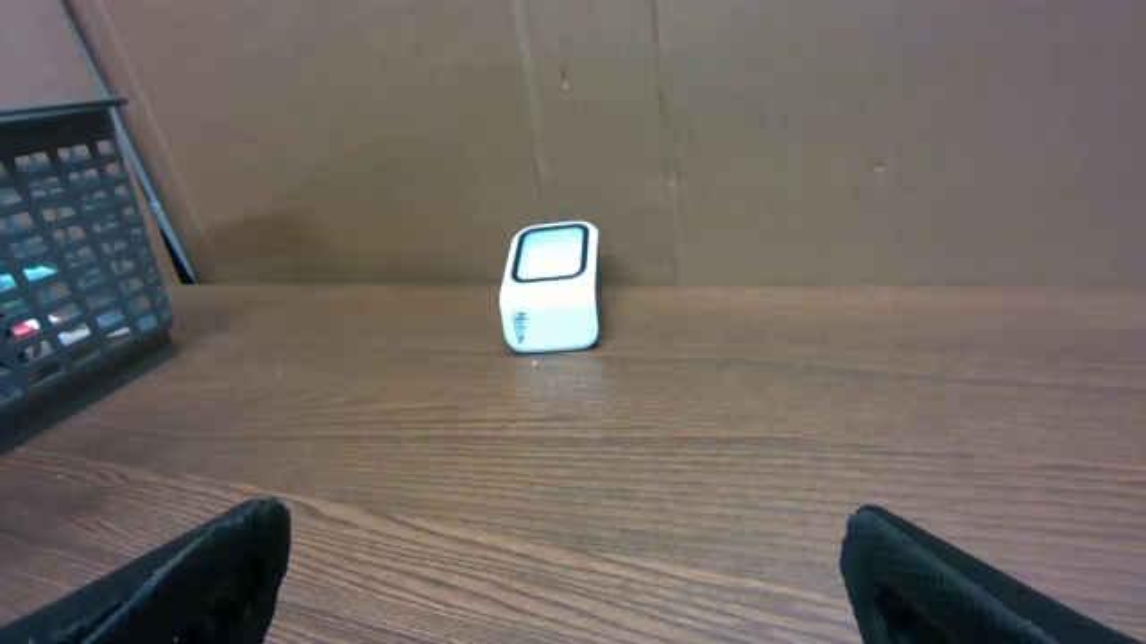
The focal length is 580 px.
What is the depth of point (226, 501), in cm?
41.5
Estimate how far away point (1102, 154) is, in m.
0.461
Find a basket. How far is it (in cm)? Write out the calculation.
Pixel: (85, 306)
Edges: (85, 108), (85, 372)
Size in pixels = 372 - 108 = 264 px
True size ~ 26.1 cm
Depth = focal length * true size / size in pixels = 580 * 26.1 / 264 = 57.3 cm
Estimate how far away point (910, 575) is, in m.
0.076
